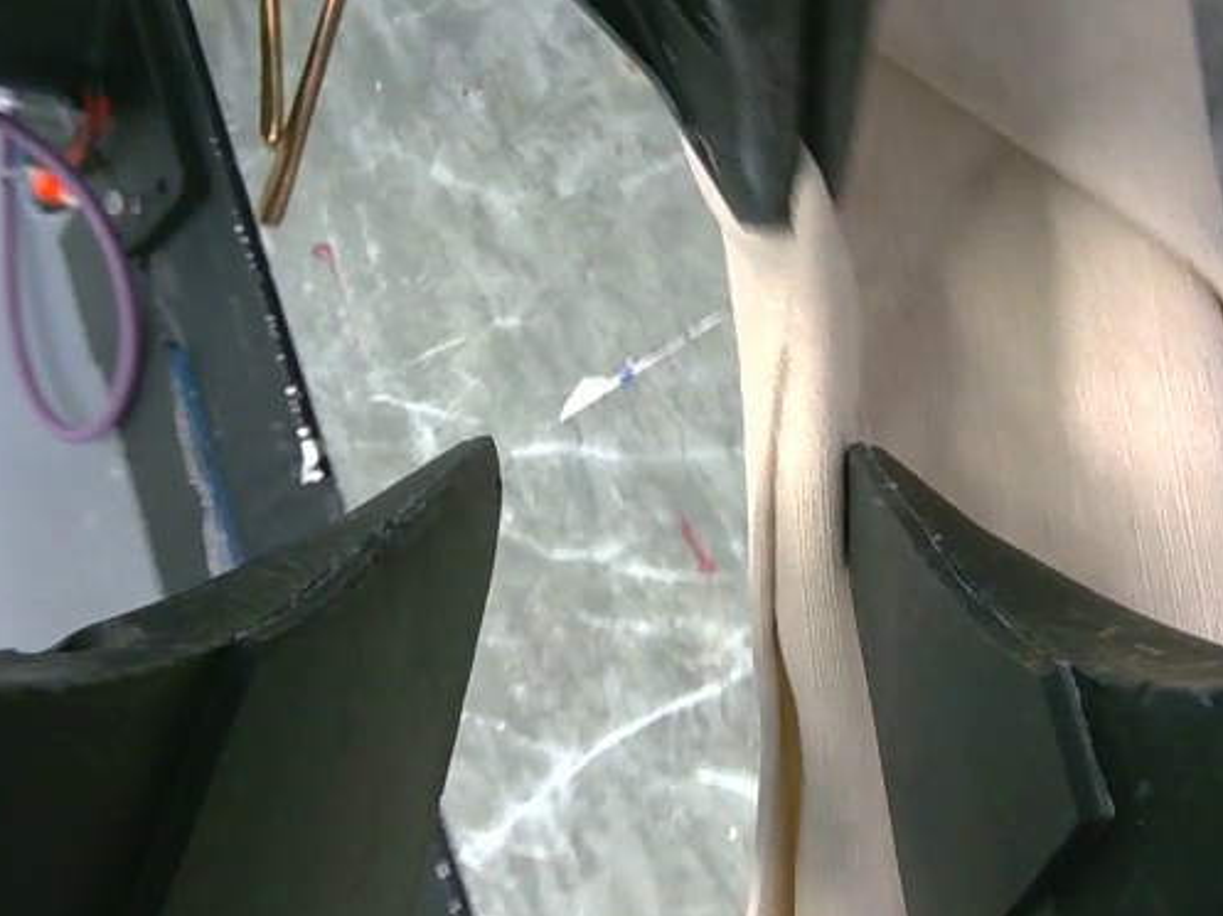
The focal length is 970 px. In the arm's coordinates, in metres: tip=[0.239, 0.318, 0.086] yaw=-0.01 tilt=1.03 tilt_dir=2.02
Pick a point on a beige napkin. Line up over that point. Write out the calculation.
Beige napkin: at (1017, 309)
Where the gripper would land: (878, 433)
Offset right in the picture ≈ 0.034 m
Offset up in the picture ≈ 0.025 m
Picture right, in the arm's axes = (cos(yaw), sin(yaw)) = (cos(-0.01), sin(-0.01)) = (1.000, -0.010)
Picture up, in the arm's axes = (-sin(yaw), cos(yaw)) = (0.010, 1.000)
Move = offset right × picture right + offset up × picture up = 0.034 × (1.000, -0.010) + 0.025 × (0.010, 1.000) = (0.034, 0.025) m
Target = tip + move = (0.239, 0.318) + (0.034, 0.025) = (0.273, 0.343) m
Length of the move = √(0.034² + 0.025²) = 0.042 m
Lined up already (within 0.02 m)? 0.042 ≥ 0.02, so no
